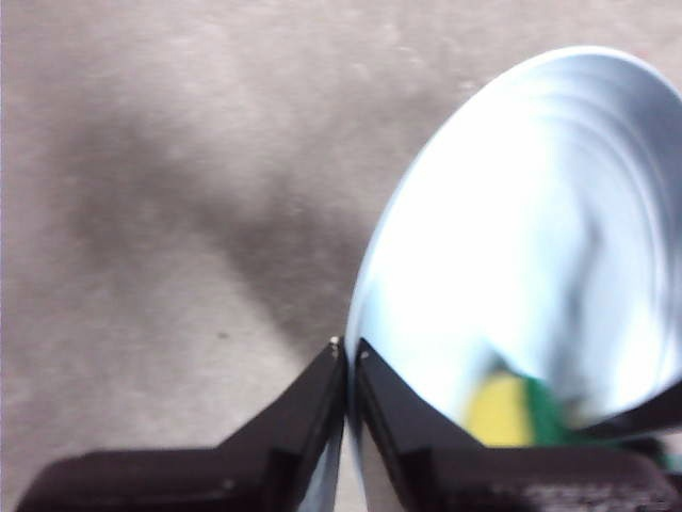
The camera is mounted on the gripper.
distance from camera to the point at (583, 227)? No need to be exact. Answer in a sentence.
Seen from the camera, the point at (583, 227) lies at a depth of 18 centimetres.
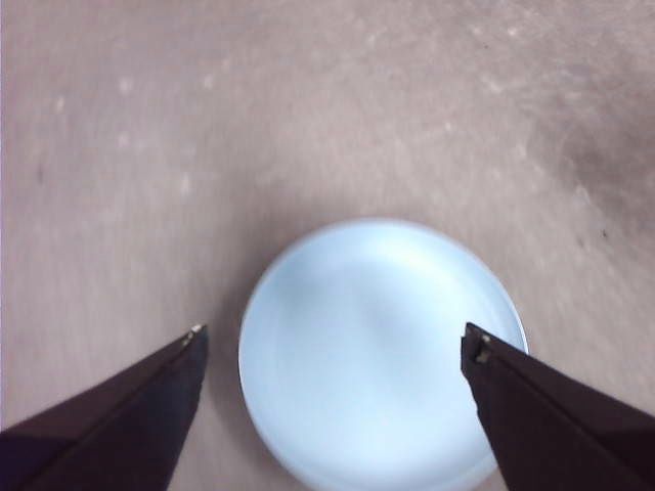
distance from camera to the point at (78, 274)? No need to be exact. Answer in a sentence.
Seen from the camera, the point at (78, 274) lies at a depth of 37 centimetres.
